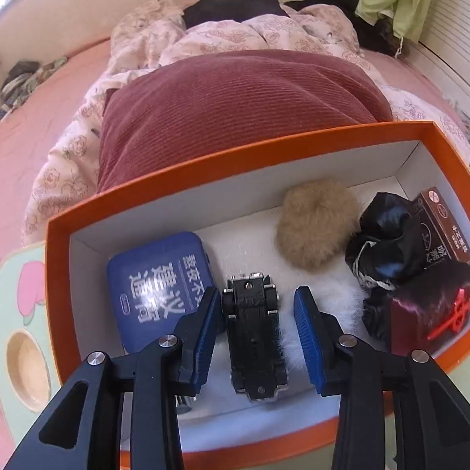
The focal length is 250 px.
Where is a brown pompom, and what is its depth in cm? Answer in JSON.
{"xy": [320, 211], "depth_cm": 14.2}
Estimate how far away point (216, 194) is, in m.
0.14
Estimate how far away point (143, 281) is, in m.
0.13
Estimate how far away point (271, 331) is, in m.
0.12
